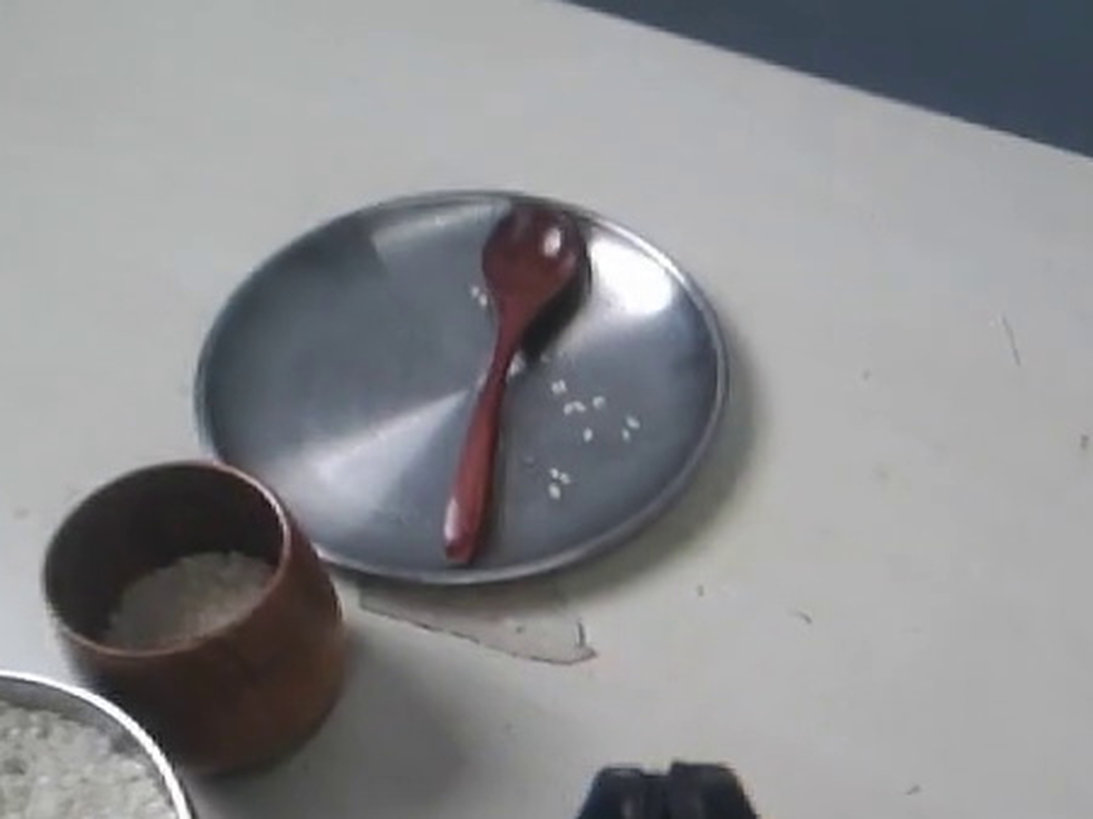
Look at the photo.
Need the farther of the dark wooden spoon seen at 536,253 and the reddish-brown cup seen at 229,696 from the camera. the dark wooden spoon
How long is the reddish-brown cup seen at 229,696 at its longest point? approximately 9.3 centimeters
